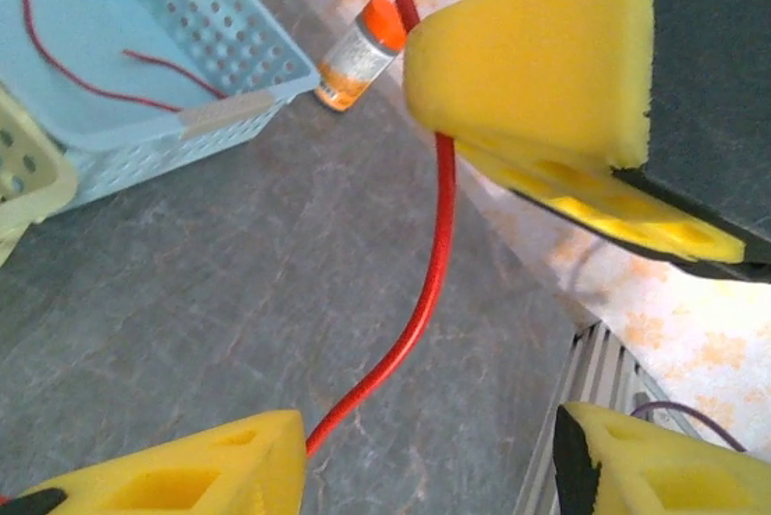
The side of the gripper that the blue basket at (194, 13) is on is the left.
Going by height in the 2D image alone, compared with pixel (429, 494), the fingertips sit higher.
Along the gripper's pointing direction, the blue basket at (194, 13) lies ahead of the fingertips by 38.5 cm.
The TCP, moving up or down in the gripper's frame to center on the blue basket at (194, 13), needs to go 3.9 cm up.
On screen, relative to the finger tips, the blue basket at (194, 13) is higher.
